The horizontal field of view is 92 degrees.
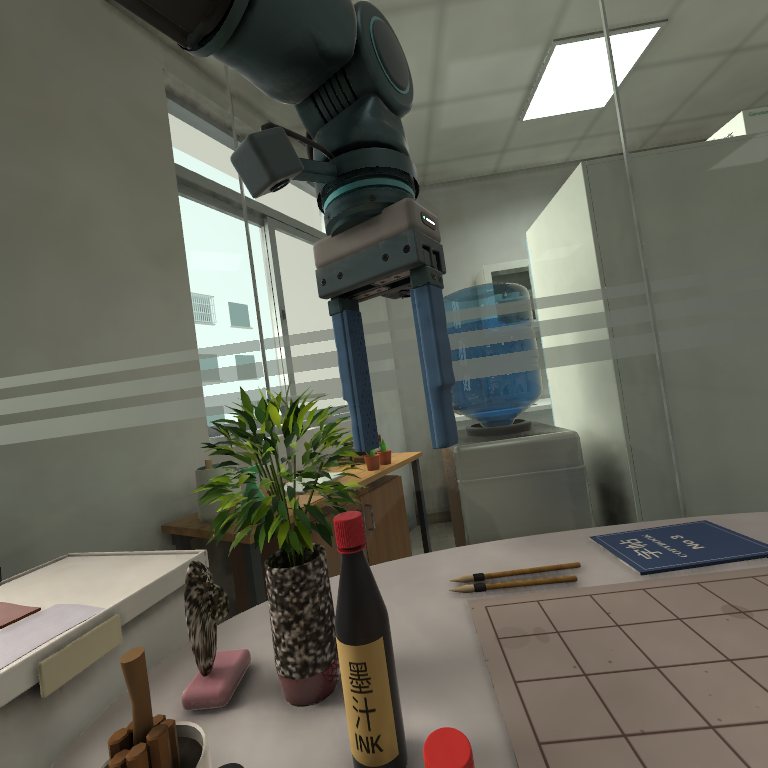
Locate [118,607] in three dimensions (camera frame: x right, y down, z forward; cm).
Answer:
(-39.0, 32.9, 54.3)

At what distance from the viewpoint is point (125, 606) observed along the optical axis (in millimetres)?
553

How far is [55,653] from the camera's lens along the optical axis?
18.04 inches

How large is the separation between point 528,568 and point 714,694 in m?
0.290

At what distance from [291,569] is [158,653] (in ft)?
1.292

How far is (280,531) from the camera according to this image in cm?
38.8

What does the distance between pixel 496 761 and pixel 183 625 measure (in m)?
0.573

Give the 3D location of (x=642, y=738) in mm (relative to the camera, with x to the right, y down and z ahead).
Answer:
(236, 324, 337)

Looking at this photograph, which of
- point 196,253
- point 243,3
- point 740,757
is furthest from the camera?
point 196,253

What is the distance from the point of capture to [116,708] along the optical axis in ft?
1.540

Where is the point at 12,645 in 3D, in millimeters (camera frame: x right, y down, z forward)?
(-480, 338, 477)

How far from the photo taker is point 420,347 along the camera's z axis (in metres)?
0.226

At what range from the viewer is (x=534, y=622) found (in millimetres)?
515

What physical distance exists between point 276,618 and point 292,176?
464mm

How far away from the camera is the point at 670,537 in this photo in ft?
2.285

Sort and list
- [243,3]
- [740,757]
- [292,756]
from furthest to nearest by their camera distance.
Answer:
[292,756]
[740,757]
[243,3]

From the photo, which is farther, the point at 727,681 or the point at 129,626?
the point at 129,626

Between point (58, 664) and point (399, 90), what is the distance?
71.2 cm

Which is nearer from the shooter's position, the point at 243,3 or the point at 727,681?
the point at 243,3

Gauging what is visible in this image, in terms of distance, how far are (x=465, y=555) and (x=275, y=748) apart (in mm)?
464

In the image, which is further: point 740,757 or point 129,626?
point 129,626

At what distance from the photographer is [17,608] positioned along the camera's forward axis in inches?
22.61

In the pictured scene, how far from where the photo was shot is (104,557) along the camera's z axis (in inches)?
30.30
